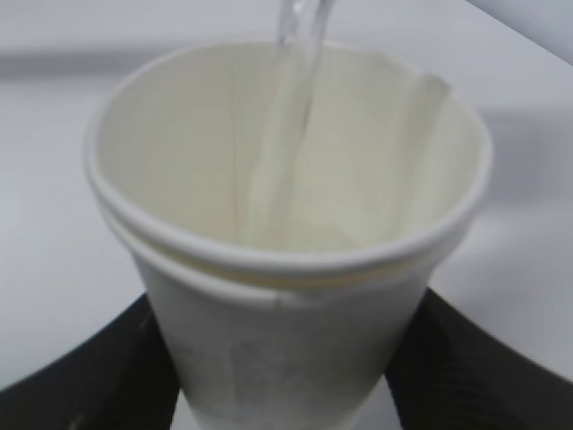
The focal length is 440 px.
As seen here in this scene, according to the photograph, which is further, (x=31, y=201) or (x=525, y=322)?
(x=31, y=201)

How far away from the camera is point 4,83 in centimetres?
38.3

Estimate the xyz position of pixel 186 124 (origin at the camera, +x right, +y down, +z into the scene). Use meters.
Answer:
(-0.022, -0.016, 0.095)

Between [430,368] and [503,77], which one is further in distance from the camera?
[503,77]

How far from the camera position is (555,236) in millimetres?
259

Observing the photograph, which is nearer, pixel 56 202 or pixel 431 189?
pixel 431 189

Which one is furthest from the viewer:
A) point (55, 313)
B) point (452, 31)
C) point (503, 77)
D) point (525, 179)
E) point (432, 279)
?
point (452, 31)

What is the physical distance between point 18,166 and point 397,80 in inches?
11.07

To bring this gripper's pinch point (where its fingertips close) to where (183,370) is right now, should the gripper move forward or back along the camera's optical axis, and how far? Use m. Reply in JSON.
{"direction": "back", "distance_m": 0.027}

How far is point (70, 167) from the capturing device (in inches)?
11.53

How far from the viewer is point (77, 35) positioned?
0.48 meters

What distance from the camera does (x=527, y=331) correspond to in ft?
0.68

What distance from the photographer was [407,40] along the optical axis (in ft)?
1.63

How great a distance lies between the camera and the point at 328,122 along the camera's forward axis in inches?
4.29

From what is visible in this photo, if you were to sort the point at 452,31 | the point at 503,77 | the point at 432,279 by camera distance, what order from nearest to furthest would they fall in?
1. the point at 432,279
2. the point at 503,77
3. the point at 452,31

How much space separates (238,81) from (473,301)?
0.580 ft

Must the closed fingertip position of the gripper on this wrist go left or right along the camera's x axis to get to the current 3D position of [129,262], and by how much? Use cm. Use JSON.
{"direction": "left", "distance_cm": 8.2}

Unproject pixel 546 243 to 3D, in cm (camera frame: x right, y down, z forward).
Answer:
(14.8, 2.6, 25.4)

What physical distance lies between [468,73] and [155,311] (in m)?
0.42

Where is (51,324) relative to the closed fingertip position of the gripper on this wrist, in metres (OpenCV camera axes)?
(-0.106, 0.032, 0.079)

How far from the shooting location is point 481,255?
0.24m

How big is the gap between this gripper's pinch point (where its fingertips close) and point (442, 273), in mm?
141

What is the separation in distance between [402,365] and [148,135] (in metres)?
0.07

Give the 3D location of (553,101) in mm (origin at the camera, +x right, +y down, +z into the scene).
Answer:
(233, -85, 390)

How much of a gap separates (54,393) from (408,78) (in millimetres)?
86

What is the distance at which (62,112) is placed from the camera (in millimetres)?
348
